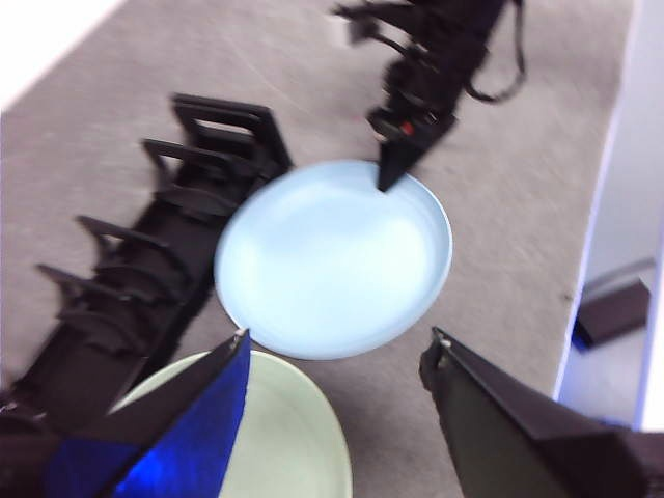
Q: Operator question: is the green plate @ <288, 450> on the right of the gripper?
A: No.
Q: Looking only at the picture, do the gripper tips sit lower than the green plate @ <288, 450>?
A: No.
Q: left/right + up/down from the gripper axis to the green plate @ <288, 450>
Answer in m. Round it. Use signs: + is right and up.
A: -0.04, -0.18
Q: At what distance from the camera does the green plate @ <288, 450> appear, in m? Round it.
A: 0.34
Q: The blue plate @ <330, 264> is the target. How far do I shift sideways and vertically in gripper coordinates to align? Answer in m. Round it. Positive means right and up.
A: -0.01, -0.09
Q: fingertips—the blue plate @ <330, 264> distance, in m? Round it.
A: 0.29
